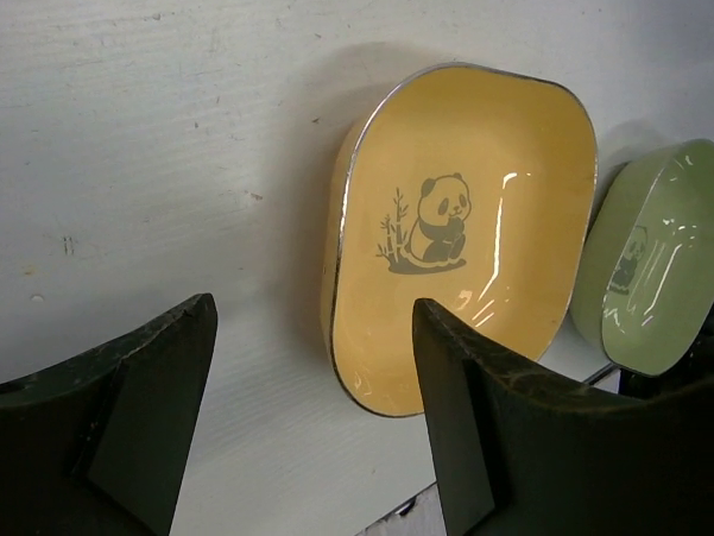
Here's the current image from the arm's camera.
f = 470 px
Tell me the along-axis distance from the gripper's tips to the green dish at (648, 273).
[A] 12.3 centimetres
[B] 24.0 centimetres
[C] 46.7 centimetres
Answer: A
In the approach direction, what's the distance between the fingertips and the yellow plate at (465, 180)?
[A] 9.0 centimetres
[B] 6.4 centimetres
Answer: A
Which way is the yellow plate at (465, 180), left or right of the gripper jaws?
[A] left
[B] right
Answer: B
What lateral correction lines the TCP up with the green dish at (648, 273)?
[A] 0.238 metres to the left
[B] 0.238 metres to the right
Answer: B
